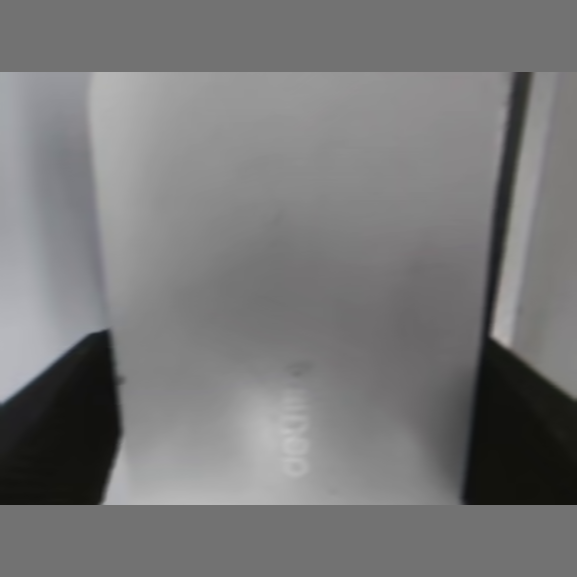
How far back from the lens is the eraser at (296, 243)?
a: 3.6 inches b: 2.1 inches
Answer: a
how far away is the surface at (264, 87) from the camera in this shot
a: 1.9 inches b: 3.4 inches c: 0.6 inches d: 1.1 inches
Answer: b
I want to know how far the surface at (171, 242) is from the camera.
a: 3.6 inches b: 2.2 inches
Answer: a
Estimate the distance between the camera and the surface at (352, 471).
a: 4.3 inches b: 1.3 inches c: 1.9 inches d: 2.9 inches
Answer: a
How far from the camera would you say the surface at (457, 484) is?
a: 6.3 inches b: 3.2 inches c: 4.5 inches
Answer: c
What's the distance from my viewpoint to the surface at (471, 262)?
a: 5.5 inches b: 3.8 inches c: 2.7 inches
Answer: b
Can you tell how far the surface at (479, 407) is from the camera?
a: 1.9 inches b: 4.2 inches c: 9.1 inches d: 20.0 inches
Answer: b
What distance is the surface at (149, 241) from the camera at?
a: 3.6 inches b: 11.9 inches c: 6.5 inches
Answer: a
